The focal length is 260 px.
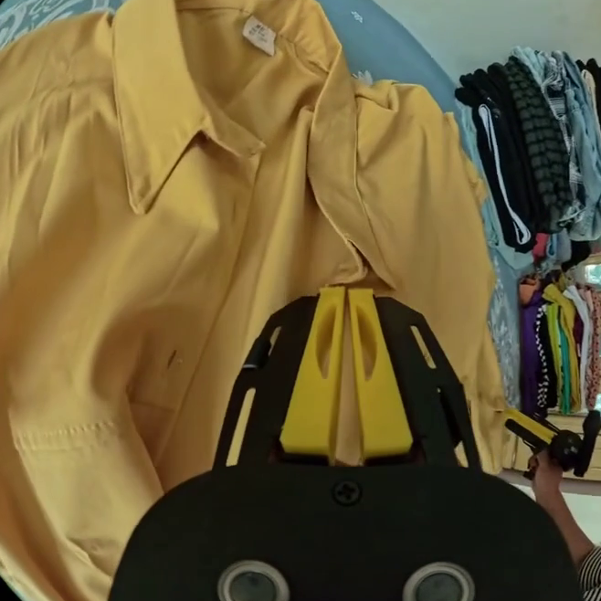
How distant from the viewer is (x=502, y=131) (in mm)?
379

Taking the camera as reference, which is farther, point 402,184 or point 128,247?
point 402,184

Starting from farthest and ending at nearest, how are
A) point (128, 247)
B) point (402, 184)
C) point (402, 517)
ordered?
point (402, 184) > point (128, 247) > point (402, 517)

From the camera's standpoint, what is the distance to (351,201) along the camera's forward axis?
0.210m

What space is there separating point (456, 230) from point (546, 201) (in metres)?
0.286

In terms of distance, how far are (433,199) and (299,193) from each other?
204 millimetres

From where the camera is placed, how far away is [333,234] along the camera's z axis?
20.2cm

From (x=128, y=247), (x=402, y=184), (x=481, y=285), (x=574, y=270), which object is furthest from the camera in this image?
(x=574, y=270)

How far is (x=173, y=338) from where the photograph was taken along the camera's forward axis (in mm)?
143

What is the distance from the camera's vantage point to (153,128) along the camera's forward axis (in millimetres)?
126

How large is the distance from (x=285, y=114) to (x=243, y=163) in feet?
0.210

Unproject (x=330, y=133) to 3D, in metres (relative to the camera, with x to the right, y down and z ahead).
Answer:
(0.021, -0.148, 0.200)

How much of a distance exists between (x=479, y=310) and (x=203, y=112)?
41.2cm

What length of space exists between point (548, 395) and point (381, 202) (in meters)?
0.856

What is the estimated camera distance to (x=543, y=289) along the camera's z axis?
56.2 cm

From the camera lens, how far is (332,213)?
19.8cm

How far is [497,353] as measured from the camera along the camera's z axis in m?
0.468

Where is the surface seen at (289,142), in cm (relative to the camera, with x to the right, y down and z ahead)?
(-1.3, -12.5, 18.4)

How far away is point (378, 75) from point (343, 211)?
10.04 inches

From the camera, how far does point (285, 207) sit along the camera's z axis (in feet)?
0.592

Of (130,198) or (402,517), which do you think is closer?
(402,517)

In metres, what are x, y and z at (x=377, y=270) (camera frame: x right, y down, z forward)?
(0.068, -0.027, 0.219)
